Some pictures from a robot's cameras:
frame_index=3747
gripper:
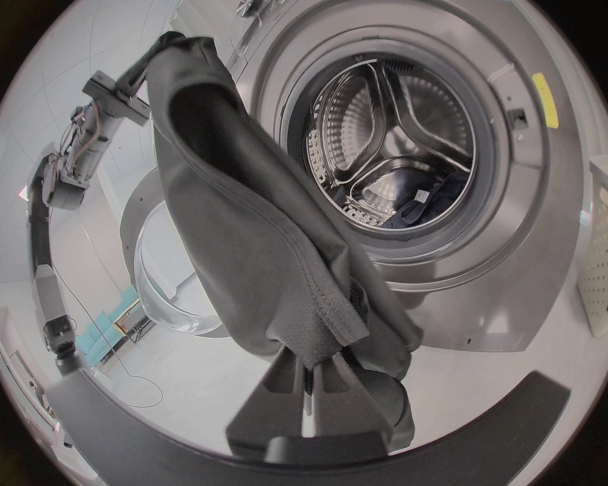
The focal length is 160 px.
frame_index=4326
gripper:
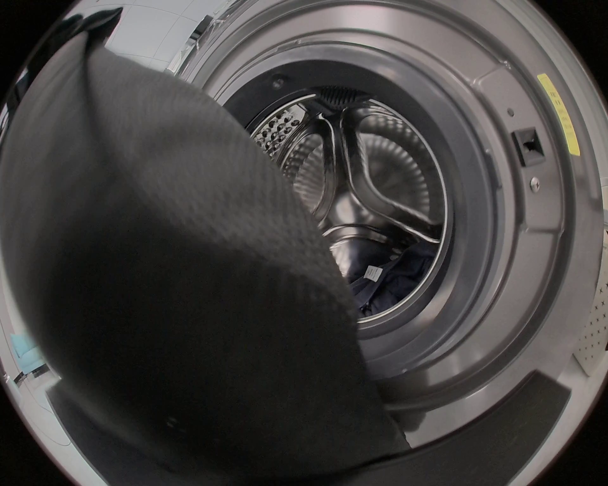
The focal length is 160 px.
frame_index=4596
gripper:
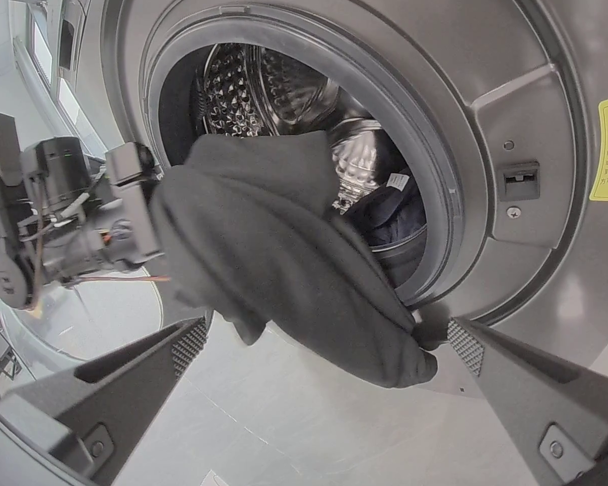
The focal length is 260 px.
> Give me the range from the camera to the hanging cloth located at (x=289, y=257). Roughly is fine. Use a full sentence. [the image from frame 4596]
The hanging cloth located at (x=289, y=257) appears at a camera distance of 0.19m.
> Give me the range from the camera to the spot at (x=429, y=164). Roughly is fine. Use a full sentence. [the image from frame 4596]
From the lens, the spot at (x=429, y=164) is about 0.12m away.
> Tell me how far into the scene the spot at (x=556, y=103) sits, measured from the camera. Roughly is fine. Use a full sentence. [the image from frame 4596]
Looking through the camera, the spot at (x=556, y=103) is about 0.07m away.
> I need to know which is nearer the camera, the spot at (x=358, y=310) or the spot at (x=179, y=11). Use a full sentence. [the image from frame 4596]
Between the spot at (x=179, y=11) and the spot at (x=358, y=310), the nearer to the camera turns out to be the spot at (x=179, y=11).
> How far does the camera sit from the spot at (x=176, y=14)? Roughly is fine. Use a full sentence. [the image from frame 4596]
The spot at (x=176, y=14) appears at a camera distance of 0.13m.
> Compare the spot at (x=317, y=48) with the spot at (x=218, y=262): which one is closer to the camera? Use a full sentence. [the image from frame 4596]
Of the spot at (x=317, y=48) and the spot at (x=218, y=262), the one in front from the camera's view is the spot at (x=317, y=48).
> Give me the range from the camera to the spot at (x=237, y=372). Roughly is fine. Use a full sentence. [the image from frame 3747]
The spot at (x=237, y=372) is at a depth of 0.47m.
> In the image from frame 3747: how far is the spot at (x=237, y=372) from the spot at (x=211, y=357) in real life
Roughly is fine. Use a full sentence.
The vector from the spot at (x=211, y=357) to the spot at (x=237, y=372) has a length of 0.19m.
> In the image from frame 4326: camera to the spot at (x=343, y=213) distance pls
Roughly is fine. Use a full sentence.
The spot at (x=343, y=213) appears at a camera distance of 0.38m.
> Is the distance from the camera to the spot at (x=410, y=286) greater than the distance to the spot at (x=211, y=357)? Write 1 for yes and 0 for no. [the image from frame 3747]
0
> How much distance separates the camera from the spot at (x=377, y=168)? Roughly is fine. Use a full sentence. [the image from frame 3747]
The estimated depth of the spot at (x=377, y=168) from the camera is 0.45m.
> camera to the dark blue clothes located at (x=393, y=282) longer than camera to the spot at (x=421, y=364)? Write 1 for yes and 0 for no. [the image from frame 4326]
1
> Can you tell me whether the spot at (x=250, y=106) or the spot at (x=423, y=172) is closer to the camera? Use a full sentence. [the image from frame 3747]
Looking at the spot at (x=250, y=106) and the spot at (x=423, y=172), what sits nearer the lens is the spot at (x=250, y=106).
